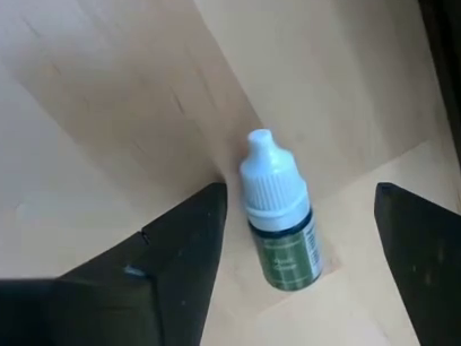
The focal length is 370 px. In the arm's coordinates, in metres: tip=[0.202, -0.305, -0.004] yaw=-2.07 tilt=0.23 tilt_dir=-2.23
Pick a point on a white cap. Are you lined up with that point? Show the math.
White cap: pixel (277, 214)
Where the gripper would land: (309, 205)
Offset right in the image ≈ -0.010 m
Offset up in the image ≈ 0.002 m
Image right, in the arm's axes = (cos(yaw), sin(yaw)) = (cos(-2.07), sin(-2.07)) = (-0.479, -0.878)
Image up, in the arm's axes = (-sin(yaw), cos(yaw)) = (0.878, -0.479)
Move = offset right · image right + offset up · image up = -0.010 · (-0.479, -0.878) + 0.002 · (0.878, -0.479) = (0.007, 0.008) m
Goal = tip + move = (0.202, -0.305) + (0.007, 0.008) = (0.209, -0.297) m
Length of the move = √(0.007² + 0.008²) = 0.011 m
Lined up (within 0.02 m)? 0.011 < 0.02, so yes
